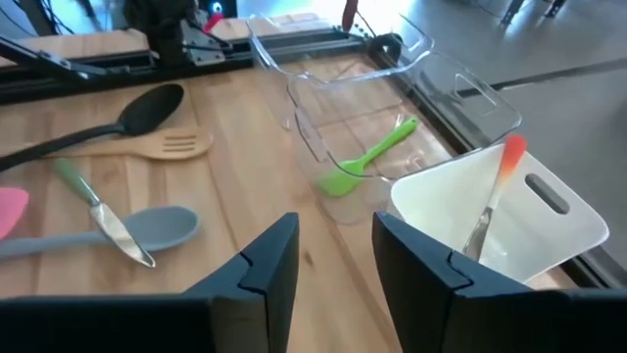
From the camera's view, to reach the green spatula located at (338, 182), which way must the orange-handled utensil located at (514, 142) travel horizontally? Left
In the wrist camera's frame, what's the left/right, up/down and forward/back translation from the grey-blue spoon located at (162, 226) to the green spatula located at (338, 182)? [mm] Right: 195 millimeters / up: 45 millimeters / forward: 79 millimeters
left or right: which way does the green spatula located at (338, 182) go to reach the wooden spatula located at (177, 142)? Left
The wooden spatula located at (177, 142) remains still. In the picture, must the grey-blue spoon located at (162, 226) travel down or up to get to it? Up
